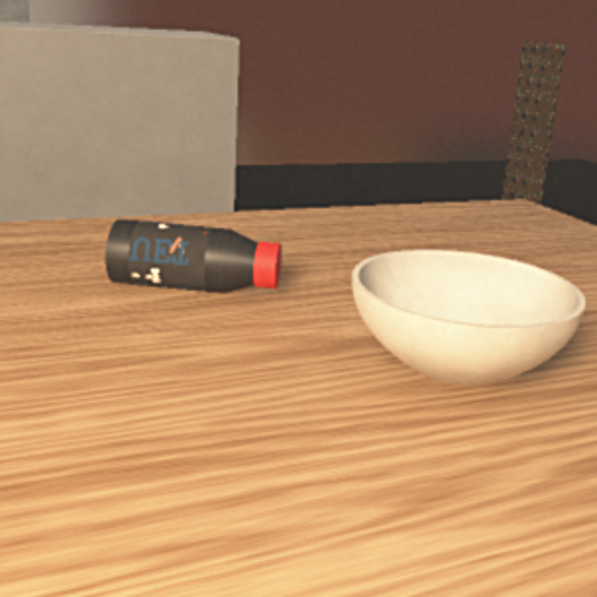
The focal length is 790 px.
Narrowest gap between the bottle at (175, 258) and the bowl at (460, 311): 3 inches
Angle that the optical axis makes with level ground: 20°
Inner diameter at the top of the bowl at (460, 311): 5 inches
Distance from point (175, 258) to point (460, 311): 7 inches
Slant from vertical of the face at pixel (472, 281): 25°
